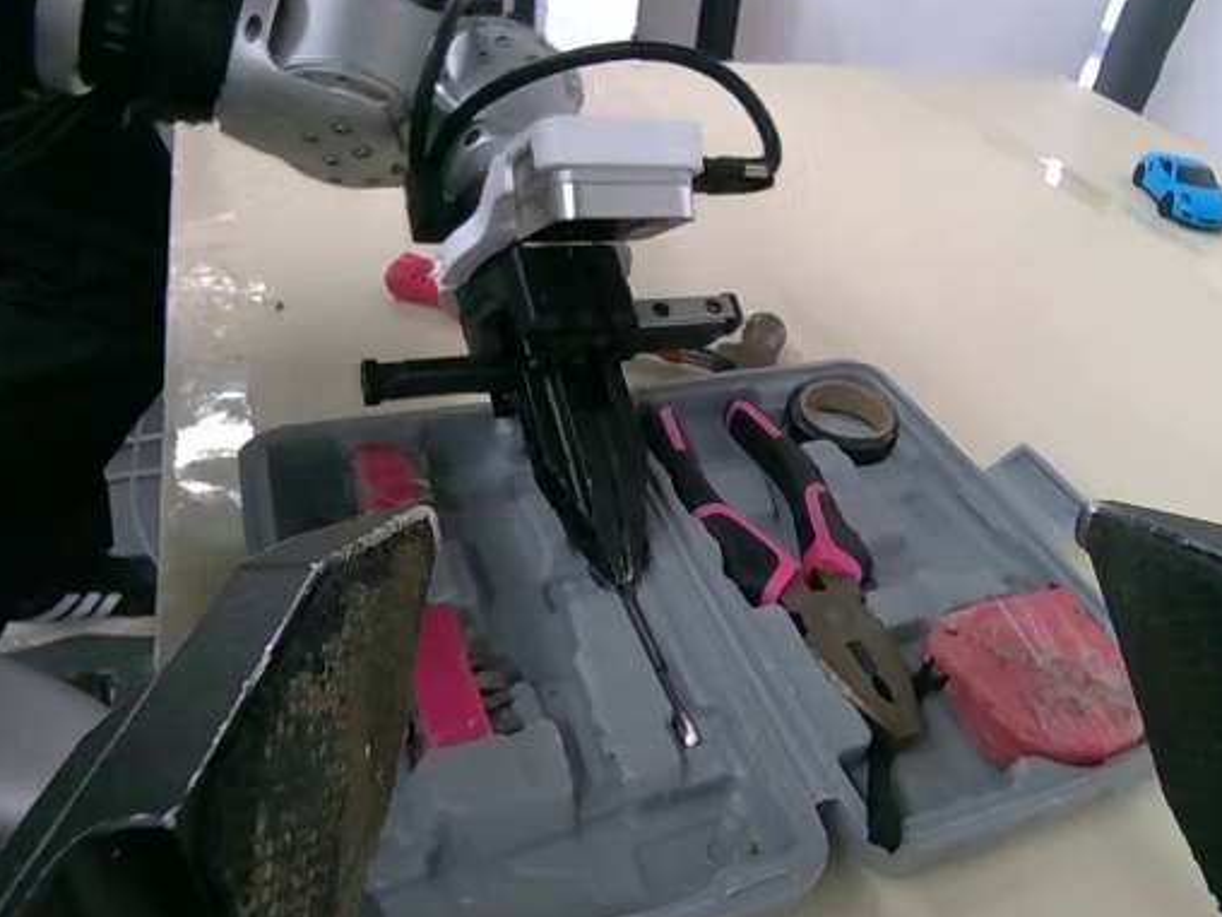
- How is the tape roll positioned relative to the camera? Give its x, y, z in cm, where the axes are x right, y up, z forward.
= (6.3, 2.4, 35.3)
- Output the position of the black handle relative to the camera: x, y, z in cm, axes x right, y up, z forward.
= (-7.7, 3.3, 28.9)
